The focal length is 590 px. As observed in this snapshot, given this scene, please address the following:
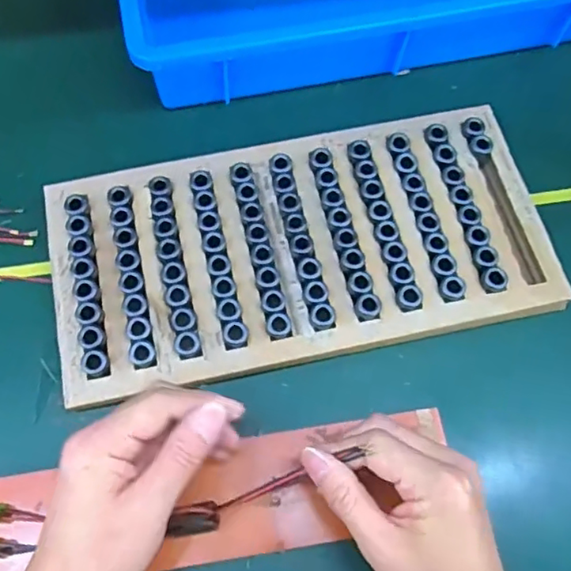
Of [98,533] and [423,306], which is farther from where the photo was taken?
[423,306]

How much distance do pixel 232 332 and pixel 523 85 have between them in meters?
0.347

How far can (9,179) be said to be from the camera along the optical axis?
477 mm

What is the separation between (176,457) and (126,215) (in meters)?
0.192

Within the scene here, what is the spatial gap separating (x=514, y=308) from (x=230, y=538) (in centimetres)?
24.8

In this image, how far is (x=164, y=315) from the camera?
0.400m

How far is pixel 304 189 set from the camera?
1.461 ft

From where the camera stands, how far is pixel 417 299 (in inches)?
16.13

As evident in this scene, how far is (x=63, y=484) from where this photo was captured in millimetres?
300

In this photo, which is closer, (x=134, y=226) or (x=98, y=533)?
(x=98, y=533)

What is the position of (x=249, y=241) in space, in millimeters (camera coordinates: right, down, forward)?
(-26, -32, 425)

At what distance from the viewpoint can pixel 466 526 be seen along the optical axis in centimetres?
29.9

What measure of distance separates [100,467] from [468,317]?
0.855ft

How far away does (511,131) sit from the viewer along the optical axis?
20.01 inches

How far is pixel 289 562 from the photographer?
0.369 metres

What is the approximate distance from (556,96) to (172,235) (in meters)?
0.360

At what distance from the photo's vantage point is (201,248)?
1.381ft

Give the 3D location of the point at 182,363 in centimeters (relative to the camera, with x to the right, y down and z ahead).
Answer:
(-6.9, 5.2, 39.2)

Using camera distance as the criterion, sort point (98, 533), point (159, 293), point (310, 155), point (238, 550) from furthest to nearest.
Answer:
point (310, 155), point (159, 293), point (238, 550), point (98, 533)

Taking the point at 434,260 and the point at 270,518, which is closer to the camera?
the point at 270,518

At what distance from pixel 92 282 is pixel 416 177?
9.81 inches

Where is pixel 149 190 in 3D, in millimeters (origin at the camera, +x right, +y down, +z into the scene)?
(-100, -70, 434)

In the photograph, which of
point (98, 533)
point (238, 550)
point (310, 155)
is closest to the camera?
point (98, 533)
